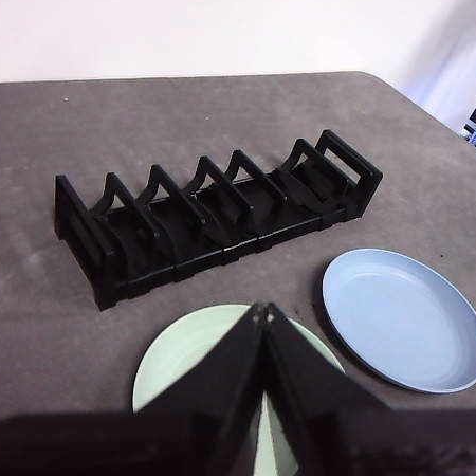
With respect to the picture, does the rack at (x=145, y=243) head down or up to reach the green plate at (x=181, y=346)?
down
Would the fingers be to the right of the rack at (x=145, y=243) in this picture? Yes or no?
yes
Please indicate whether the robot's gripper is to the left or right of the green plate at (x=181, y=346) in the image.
right
